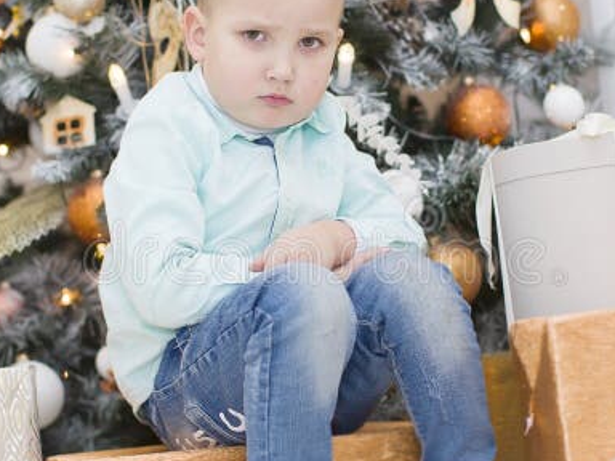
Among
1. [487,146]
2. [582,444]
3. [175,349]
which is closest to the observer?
[582,444]

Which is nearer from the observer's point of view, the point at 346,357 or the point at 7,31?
the point at 346,357

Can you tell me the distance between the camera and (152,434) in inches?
68.6

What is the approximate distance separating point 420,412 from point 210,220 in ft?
1.02

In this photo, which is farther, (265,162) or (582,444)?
(265,162)

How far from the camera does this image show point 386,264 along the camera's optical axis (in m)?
1.27

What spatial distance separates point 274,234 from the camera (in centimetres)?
138

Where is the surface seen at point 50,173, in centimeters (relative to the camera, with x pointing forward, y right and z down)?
(166, -33, -7)

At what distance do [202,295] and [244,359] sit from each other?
0.27ft

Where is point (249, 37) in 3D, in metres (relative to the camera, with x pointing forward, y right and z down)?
(1.32, -0.06, -0.20)

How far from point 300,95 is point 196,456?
387 millimetres

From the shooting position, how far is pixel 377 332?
4.13ft

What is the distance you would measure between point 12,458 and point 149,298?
0.26 m

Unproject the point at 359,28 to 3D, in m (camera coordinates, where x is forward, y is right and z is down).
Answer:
(1.68, 0.07, -0.27)

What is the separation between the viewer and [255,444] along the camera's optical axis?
116cm

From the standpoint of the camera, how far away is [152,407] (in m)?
1.34

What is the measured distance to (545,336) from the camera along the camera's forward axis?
43.9 inches

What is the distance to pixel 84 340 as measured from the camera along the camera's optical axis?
184 cm

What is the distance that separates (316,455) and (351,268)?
231 mm

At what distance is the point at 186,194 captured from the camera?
1275 mm

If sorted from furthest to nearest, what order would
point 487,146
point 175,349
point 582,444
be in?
1. point 487,146
2. point 175,349
3. point 582,444

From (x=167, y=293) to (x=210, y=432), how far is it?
16cm

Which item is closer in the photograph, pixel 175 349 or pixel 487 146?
pixel 175 349
